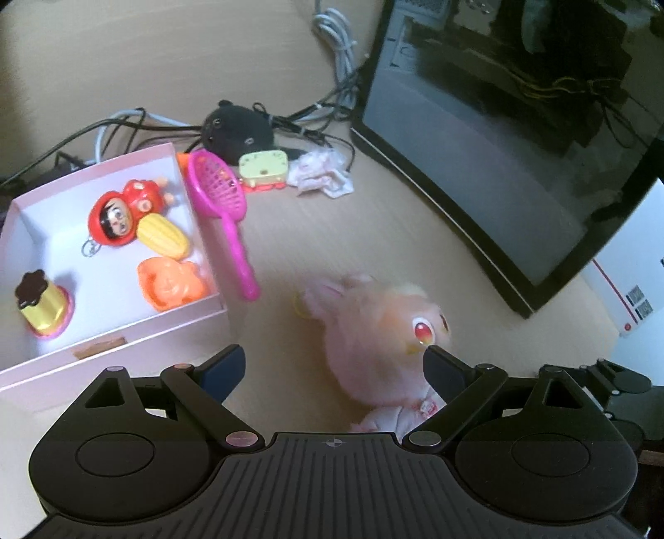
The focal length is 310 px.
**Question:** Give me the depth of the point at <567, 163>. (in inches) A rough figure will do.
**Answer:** I'd estimate 8 inches.

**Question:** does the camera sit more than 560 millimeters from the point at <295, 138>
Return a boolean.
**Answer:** False

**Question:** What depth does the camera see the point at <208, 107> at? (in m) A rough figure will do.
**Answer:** Its depth is about 0.35 meters.

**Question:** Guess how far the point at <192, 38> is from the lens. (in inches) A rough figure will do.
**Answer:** Its depth is about 10 inches.

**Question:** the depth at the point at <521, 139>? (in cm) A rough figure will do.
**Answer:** Its depth is about 23 centimeters.

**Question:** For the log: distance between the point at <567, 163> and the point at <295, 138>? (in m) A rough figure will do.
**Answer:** Best guess: 0.34 meters.

